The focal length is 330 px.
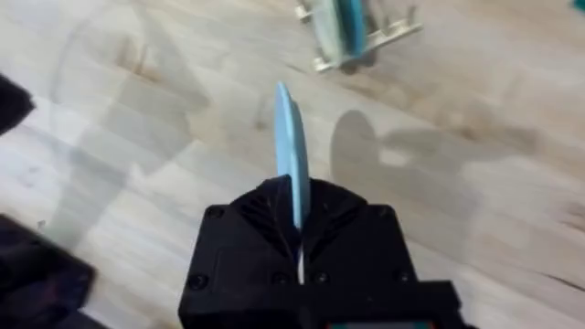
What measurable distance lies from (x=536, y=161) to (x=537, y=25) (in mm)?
150

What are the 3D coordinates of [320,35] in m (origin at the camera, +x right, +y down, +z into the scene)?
(0.029, -0.152, 0.407)

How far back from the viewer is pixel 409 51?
397 mm

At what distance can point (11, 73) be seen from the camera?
1.708 feet

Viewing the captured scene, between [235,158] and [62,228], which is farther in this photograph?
[62,228]

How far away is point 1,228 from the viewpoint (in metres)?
0.514

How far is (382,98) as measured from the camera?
40.5 cm

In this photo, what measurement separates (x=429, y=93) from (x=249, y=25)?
242 mm

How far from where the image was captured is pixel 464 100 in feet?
1.268

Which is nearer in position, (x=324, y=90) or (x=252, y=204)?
(x=252, y=204)

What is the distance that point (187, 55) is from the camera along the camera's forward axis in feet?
1.499

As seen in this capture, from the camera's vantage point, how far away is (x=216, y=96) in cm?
45.0

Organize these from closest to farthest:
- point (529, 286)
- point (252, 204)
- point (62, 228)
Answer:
point (252, 204), point (529, 286), point (62, 228)

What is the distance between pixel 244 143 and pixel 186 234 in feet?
0.502

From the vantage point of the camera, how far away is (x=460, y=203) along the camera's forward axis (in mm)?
393

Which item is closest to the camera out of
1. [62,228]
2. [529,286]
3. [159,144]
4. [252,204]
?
[252,204]

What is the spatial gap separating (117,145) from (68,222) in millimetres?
146

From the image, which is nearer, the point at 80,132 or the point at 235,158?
the point at 235,158

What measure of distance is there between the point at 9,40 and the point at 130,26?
21.5 cm

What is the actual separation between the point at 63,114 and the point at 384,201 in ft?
1.584

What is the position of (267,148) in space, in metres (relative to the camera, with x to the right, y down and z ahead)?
(-0.038, -0.015, 0.437)

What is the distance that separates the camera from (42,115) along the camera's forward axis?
0.511 meters

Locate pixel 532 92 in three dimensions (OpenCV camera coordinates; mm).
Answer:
(262, -75, 371)
